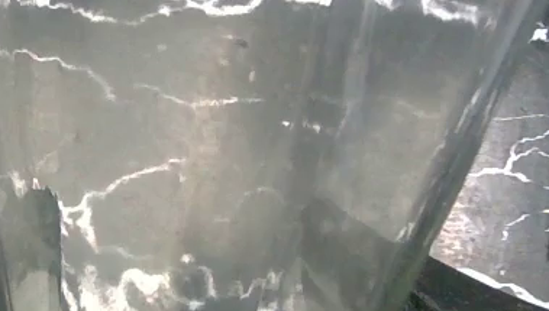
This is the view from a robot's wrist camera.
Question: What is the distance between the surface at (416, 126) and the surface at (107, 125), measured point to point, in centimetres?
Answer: ~13 centimetres

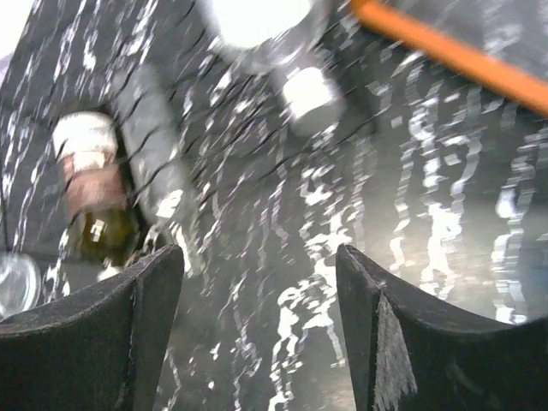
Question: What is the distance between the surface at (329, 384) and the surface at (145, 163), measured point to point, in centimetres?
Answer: ~29 centimetres

